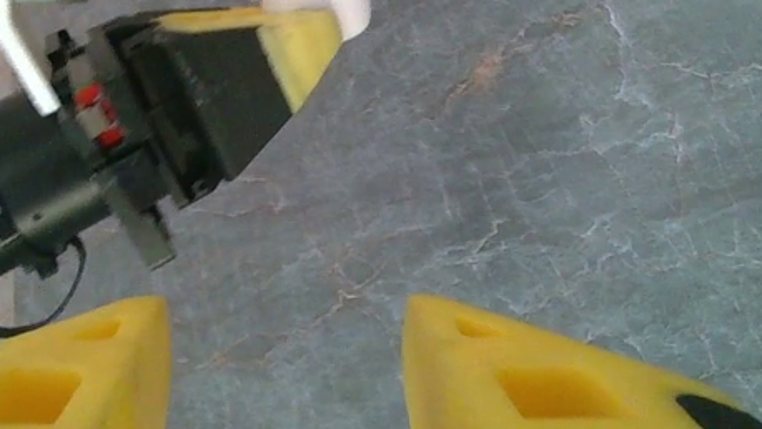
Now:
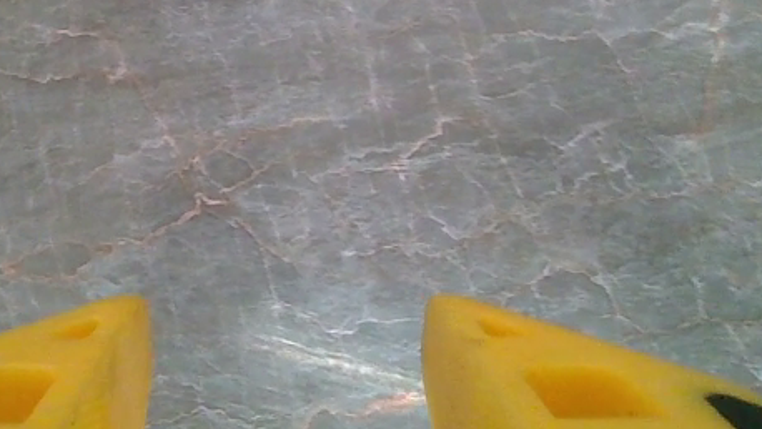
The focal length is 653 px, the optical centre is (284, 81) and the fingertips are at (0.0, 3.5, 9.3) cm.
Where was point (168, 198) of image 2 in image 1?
[321, 296]
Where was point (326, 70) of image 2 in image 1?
[414, 192]
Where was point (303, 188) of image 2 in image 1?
[409, 281]
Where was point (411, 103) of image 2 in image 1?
[473, 211]
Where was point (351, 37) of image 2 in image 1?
[426, 166]
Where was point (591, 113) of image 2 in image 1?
[599, 208]
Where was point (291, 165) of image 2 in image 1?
[399, 264]
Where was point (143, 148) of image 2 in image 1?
[301, 259]
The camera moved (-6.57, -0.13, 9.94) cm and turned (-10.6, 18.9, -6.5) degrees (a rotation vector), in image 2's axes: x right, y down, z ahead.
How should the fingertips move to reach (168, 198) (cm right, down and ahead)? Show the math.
In image 1: (321, 296)
Lens distortion: small
Corrected for the turn = (321, 296) rotated by (10.6, -18.9, 6.5) degrees = (86, 164)
Parallax in x = 86 - 168 = -82 px
Pixels from centre = 86 - 284 = -198 px
Depth = (focal length * move right - pixels from centre * move ahead) / parallax = (653 * (-6.57) - (-198) * 9.94) / (-82) = (-4290.21 - (-1968.12)) / (-82) = -2322.09 / (-82) = 28.3 cm
Right of the camera = (x - centre x) * depth / focal length = (168 - 284) * 28.3 / 653 = -5.0 cm
Down from the camera = (y - centre y) * depth / focal length = (198 - 81) * 28.3 / 653 = 5.1 cm
From the fingertips = (right, down, depth) - fingertips = (-5.0, 5.1, 28.3) - (0.0, 3.5, 9.3) = (-5.0, 1.6, 19.0) cm
Between the fingers? no
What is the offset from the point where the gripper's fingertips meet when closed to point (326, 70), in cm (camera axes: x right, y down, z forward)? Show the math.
In image 1: (414, 192)
Lens distortion: small
Corrected for the turn = (414, 192) rotated by (10.6, -18.9, 6.5) degrees = (190, 70)
Parallax in x = 190 - 326 = -136 px
Pixels from centre = 190 - 284 = -94 px
Depth = (focal length * move right - pixels from centre * move ahead) / parallax = (653 * (-6.57) - (-94) * 9.94) / (-136) = (-4290.21 - (-934.36)) / (-136) = -3355.85 / (-136) = 24.7 cm
Right of the camera = (x - centre x) * depth / focal length = (326 - 284) * 24.7 / 653 = 1.6 cm
Down from the camera = (y - centre y) * depth / focal length = (70 - 81) * 24.7 / 653 = -0.4 cm
From the fingertips = (right, down, depth) - fingertips = (1.6, -0.4, 24.7) - (0.0, 3.5, 9.3) = (1.6, -3.9, 15.4) cm
Between the fingers? no
